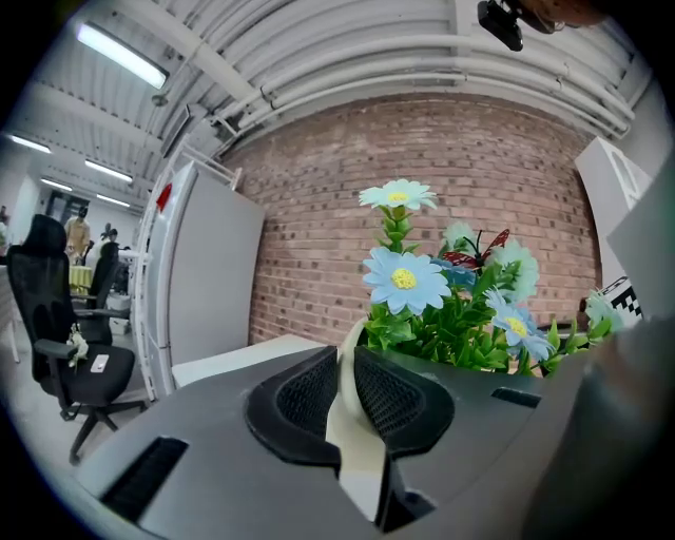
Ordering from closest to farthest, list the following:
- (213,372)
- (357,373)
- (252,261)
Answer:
1. (357,373)
2. (213,372)
3. (252,261)

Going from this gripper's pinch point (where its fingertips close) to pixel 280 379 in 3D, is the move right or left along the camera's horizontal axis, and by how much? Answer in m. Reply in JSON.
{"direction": "left", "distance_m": 0.034}

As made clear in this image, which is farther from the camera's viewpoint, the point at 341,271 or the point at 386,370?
the point at 341,271

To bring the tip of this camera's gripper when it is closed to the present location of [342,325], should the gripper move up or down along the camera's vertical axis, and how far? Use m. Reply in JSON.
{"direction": "down", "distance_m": 0.228}

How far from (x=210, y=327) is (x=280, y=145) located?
4.906ft

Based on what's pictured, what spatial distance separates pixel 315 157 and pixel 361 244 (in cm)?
73.1

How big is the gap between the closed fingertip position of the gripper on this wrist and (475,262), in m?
0.12

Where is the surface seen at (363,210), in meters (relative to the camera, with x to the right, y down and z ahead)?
(0.119, -0.306, 0.800)

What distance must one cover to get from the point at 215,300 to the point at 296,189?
838 millimetres

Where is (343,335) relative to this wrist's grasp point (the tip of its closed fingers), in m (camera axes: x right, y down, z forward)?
(0.006, 0.281, 0.651)

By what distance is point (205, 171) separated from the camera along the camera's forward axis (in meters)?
0.98

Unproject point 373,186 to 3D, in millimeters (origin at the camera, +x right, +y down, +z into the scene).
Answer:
(180, -447, 794)

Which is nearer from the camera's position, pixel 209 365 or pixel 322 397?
pixel 322 397

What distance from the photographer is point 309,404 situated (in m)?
0.07

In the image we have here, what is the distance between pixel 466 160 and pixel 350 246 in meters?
0.79

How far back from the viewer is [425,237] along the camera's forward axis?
675 mm

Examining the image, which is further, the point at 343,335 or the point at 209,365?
the point at 343,335

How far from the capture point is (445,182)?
2.154 ft

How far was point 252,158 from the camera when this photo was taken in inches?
50.86

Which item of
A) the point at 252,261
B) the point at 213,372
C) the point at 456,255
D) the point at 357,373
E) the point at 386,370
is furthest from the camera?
the point at 252,261

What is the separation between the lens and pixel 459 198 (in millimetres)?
627

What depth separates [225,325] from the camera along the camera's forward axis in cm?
75.8

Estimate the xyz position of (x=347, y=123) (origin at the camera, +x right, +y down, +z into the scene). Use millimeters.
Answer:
(51, -1052, 919)

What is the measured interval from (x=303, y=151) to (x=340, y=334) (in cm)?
128.1

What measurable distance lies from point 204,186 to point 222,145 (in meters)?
1.56

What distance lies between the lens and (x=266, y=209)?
1078mm

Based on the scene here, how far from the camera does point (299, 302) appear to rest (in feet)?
2.87
